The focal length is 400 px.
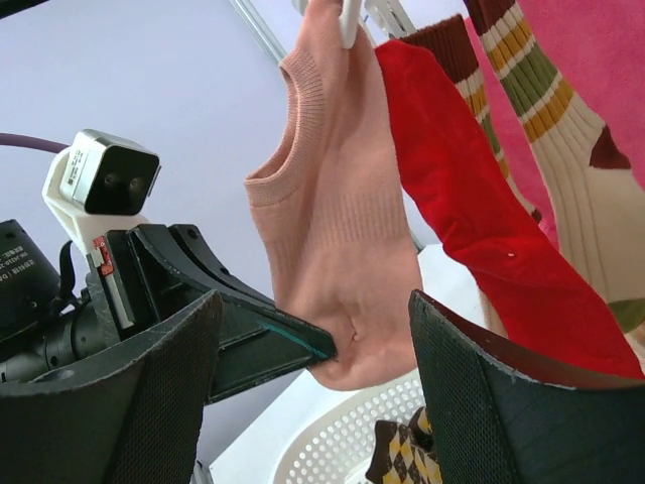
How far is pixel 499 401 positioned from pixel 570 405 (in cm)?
2.2

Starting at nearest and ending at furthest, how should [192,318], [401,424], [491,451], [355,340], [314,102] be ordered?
[491,451], [192,318], [314,102], [355,340], [401,424]

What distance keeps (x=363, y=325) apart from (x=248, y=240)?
2.390 ft

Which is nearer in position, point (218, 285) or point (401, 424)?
point (218, 285)

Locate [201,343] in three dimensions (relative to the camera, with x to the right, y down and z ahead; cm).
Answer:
(-3.5, 3.0, 11.6)

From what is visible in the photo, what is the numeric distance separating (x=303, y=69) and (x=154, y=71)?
0.81m

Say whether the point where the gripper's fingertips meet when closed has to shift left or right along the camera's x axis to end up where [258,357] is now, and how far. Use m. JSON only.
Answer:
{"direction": "left", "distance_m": 0.030}

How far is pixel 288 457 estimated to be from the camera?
18.83 inches

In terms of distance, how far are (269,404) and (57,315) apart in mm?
726

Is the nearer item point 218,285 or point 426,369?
point 426,369

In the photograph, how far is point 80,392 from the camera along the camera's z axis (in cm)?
6.0

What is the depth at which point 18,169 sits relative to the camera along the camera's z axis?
28.10 inches

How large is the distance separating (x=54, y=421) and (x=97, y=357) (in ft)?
0.11

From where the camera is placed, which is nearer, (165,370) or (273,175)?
(165,370)

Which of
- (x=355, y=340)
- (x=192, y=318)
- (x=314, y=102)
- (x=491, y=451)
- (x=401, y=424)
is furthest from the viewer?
(x=401, y=424)

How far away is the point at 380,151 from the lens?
191 mm

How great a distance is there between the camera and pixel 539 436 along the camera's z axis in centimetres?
6.0

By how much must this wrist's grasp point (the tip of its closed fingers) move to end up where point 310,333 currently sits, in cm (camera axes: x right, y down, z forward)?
(-0.3, 2.4, 4.5)

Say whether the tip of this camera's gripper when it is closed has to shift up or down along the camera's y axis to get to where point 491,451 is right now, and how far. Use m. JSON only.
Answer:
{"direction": "down", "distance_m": 0.020}

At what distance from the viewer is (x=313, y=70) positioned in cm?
18.2

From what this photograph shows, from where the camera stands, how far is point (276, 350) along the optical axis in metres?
0.20

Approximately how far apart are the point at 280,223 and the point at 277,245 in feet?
0.04

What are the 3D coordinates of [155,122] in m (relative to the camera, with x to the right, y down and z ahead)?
(-0.354, -0.258, 0.840)

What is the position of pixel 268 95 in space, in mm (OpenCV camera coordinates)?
(-126, -356, 947)

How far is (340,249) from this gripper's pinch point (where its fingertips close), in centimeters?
5.3

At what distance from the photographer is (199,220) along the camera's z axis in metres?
0.86

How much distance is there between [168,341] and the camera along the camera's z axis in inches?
3.75
